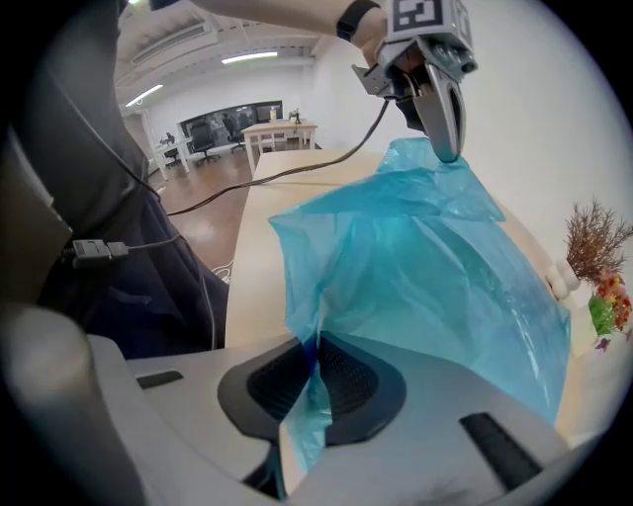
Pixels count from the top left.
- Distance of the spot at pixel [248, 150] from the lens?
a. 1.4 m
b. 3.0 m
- a. 1.4 m
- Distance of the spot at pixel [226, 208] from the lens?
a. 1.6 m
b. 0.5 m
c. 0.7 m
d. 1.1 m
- a. 1.6 m
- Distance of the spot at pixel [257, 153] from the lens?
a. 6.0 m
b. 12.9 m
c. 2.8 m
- c. 2.8 m
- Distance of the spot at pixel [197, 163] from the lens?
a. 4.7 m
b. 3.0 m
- b. 3.0 m
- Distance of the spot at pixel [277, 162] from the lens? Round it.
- 0.4 m.
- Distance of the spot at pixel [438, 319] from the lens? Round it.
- 0.1 m.
